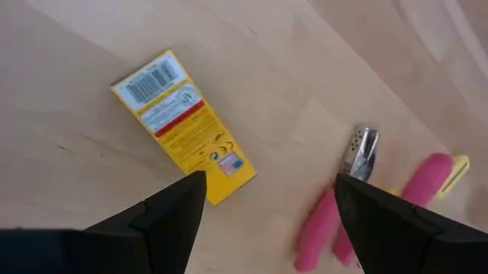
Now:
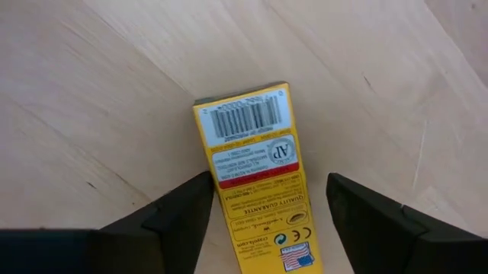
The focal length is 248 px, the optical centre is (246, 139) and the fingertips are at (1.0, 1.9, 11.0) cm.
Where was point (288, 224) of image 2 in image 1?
[215, 144]
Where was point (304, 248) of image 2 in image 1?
[233, 156]
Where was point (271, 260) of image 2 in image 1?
[214, 173]
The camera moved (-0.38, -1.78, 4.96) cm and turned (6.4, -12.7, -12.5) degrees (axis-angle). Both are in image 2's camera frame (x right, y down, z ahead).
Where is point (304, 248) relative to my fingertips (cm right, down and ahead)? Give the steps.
In image 1: (233, 156)
Lens distortion: small
Without the rotation = (233, 156) rotated by (-6.4, 12.7, 12.5) degrees = (282, 187)
Parallax in y = 187 - 248 = -61 px
Pixels from centre = 187 - 139 = 48 px
Depth = (focal length * move down - pixels from centre * move ahead) / parallax = (248 * (-1.78) - 48 * 4.96) / (-61) = (-441.44 - 238.08) / (-61) = -679.52 / (-61) = 11.1 cm
Right of the camera = (x - centre x) * depth / focal length = (304 - 246) * 11.1 / 248 = 2.6 cm
Down from the camera = (y - centre y) * depth / focal length = (248 - 139) * 11.1 / 248 = 4.9 cm
From the fingertips = (right, down, depth) - fingertips = (2.6, 4.9, 11.1) - (1.0, 1.9, 11.0) = (1.6, 3.0, 0.1) cm
Would the fingertips close on that exact spot? no
